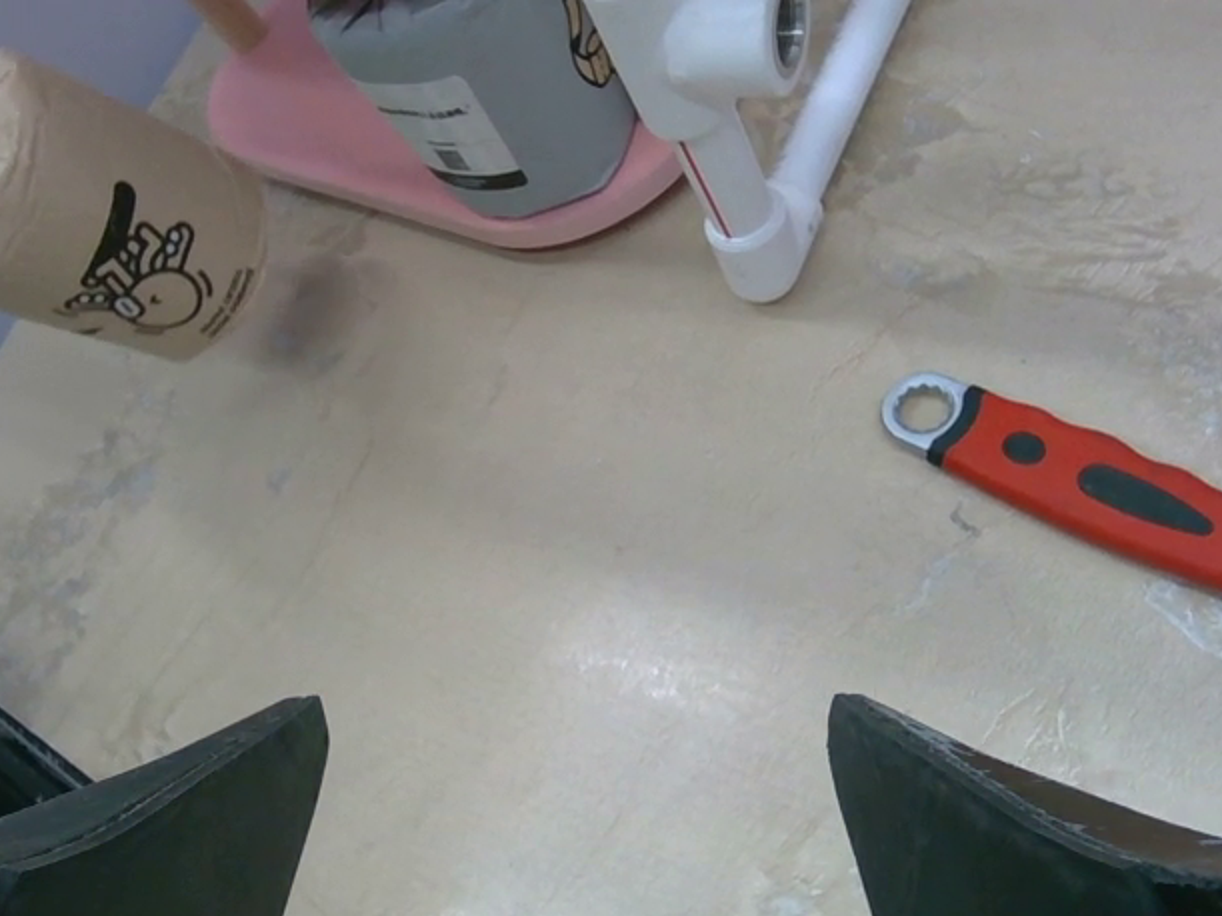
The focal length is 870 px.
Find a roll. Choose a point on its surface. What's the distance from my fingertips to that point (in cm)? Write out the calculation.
Where the fingertips would meet: pixel (569, 705), depth ≈ 14.6 cm
Roll: pixel (99, 239), depth ≈ 35.1 cm
Forward = object depth - fingertip depth = 35.1 - 14.6 = 20.5 cm
Right of the fingertips ≈ -19.5 cm
Down from the fingertips ≈ -13.9 cm
Total distance = sqrt(forward^2 + right^2 + down^2) = sqrt(20.5^2 + (-19.5)^2 + (-13.9)^2) = 31.5 cm
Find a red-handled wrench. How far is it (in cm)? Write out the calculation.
Position in the image: (1047, 465)
Edge pixels: (1137, 558), (1178, 469)
Span in the image = sqrt((1178 - 1137)^2 + (558 - 469)^2) = 98 px
True span ≈ 3.3 cm
Depth = focal length * true span / span in the image = 870 * 3.3 / 98 = 29.3 cm
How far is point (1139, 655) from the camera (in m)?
0.280
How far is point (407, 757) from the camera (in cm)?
37.7
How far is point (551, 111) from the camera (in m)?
0.371
